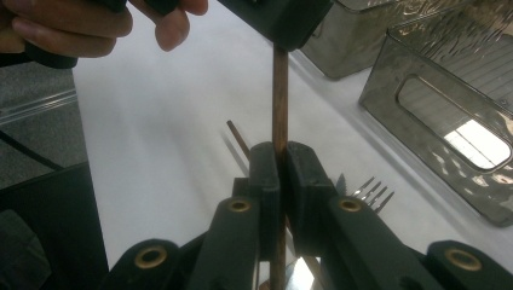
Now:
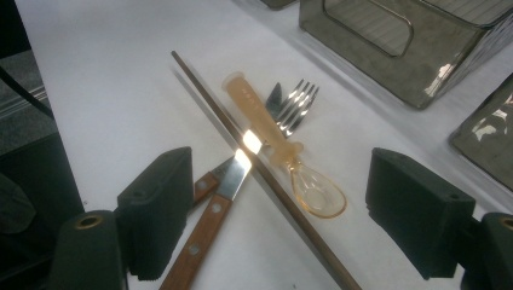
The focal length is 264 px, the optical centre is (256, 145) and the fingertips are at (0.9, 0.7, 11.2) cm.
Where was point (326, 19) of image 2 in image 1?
[396, 108]
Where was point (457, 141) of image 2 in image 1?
out of view
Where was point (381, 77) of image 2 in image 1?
[453, 180]
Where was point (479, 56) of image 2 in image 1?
out of view
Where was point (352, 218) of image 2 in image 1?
out of view
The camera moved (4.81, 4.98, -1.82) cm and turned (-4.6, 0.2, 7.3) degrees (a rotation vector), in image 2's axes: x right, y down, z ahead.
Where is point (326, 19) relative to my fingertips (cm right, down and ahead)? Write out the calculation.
Same point in image 1: (396, 108)
Lens distortion: small
Corrected for the turn = (396, 108) rotated by (4.6, -0.2, -7.3) degrees = (390, 68)
Shift in x = 390 − 326 = 64 px
Pixels from centre = 390 − 256 = 134 px
Depth = (focal length × move right − pixels from centre × move ahead) / shift = (264 × 4.81 − 134 × (-1.82)) / 64 = (1269.84 − (-243.88)) / 64 = 1513.72 / 64 = 23.7 cm
Right of the camera = (x − centre x) × depth / focal length = (326 − 256) × 23.7 / 264 = 6.3 cm
Down from the camera = (y − centre y) × depth / focal length = (19 − 145) × 23.7 / 264 = -11.3 cm
From the fingertips = (right, down, depth) − fingertips = (6.3, -11.3, 23.7) − (0.9, 0.7, 11.2) = (5.4, -12.0, 12.5) cm
If I closed now, would that point be between the fingertips? no
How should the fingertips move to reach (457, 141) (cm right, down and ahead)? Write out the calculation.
Same point in image 1: out of view, so can't triangulate
Depth by eye ≈ 18.6 cm
Right of the camera ≈ 14.4 cm
Down from the camera ≈ -0.2 cm
From the fingertips = (right, down, depth) − fingertips = (14.4, -0.2, 18.6) − (0.9, 0.7, 11.2) = (13.5, -0.9, 7.4) cm
If I closed now, would that point be between the fingertips? no
